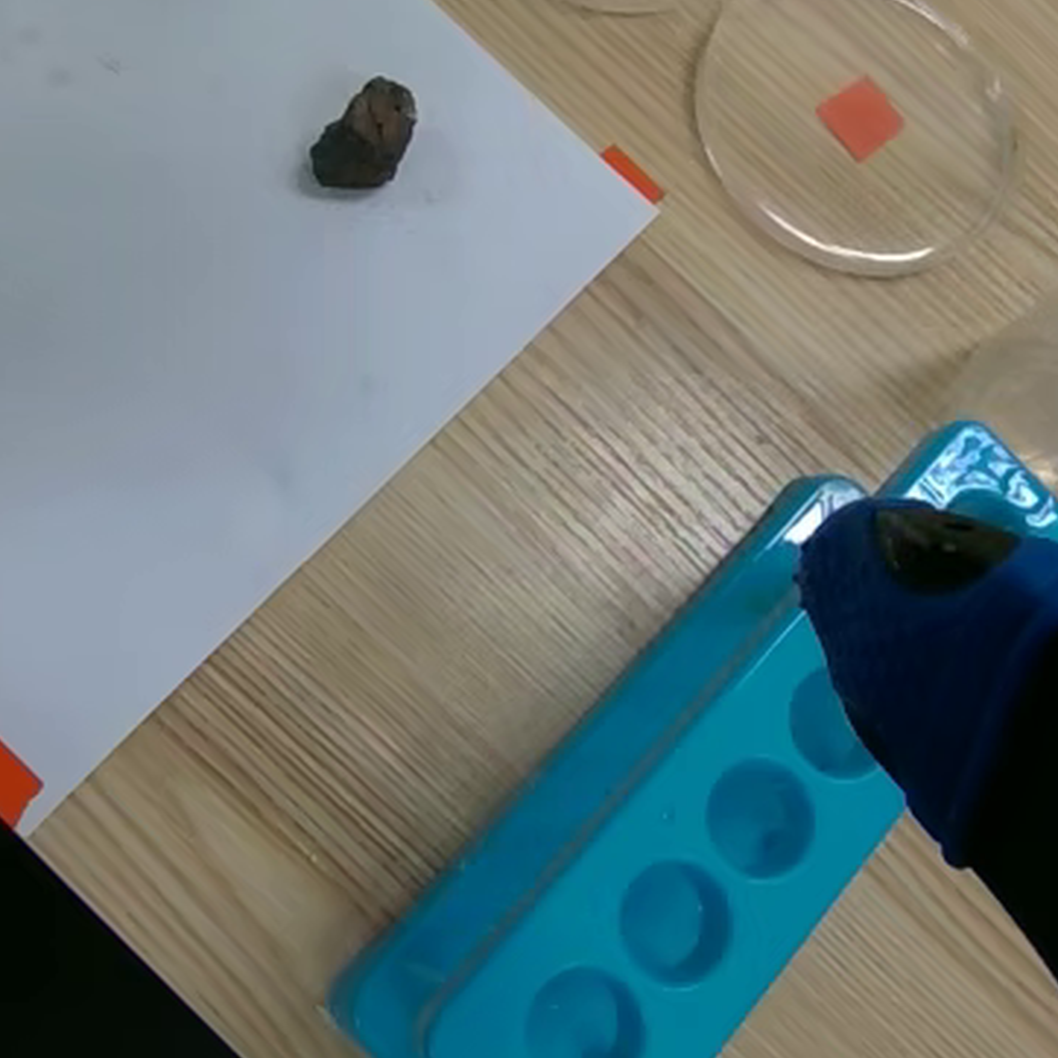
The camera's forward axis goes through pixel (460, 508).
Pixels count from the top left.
Estimate the offset from the camera to the dark rock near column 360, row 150 in mm, expressed along x right, y down, z forward.
(-23, -85, 270)
